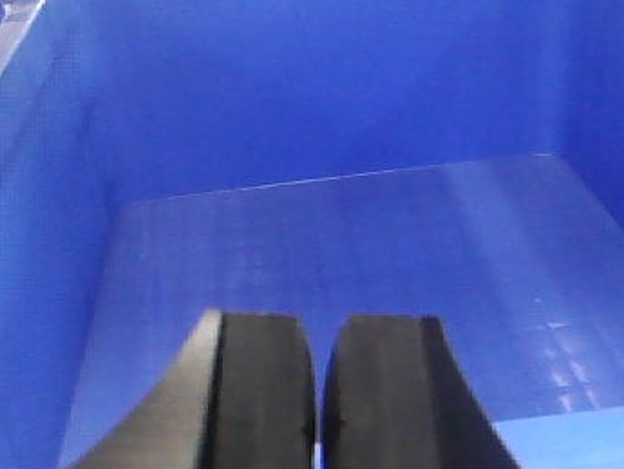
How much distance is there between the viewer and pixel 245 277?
1.619 feet

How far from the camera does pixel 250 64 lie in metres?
0.541

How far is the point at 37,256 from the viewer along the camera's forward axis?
0.390 meters

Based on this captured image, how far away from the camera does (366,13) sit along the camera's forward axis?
20.90 inches

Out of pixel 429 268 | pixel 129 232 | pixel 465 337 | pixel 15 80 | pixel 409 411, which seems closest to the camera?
pixel 409 411

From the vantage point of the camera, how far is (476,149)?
0.576m

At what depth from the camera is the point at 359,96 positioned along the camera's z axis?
21.87 inches

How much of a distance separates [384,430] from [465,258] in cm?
40.4

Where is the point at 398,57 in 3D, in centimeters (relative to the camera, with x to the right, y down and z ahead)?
(5.4, -10.9, 54.5)

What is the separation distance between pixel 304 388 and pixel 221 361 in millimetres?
10

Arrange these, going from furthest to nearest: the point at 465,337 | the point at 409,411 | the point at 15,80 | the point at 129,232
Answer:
the point at 129,232
the point at 465,337
the point at 15,80
the point at 409,411

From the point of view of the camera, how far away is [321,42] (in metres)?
0.538

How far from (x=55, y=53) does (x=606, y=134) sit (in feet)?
0.984

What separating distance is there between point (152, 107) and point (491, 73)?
0.211 meters

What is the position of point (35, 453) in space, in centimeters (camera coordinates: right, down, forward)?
(-10.8, 8.5, 35.4)

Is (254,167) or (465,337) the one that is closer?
(465,337)

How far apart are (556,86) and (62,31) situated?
0.969 feet

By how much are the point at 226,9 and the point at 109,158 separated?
118 mm

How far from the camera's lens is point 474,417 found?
0.319 feet

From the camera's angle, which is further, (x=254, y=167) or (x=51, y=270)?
(x=254, y=167)

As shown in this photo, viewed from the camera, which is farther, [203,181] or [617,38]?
[203,181]

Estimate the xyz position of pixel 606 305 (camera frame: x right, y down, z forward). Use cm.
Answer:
(14.2, 3.4, 43.9)

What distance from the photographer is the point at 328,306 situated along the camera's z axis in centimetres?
46.4
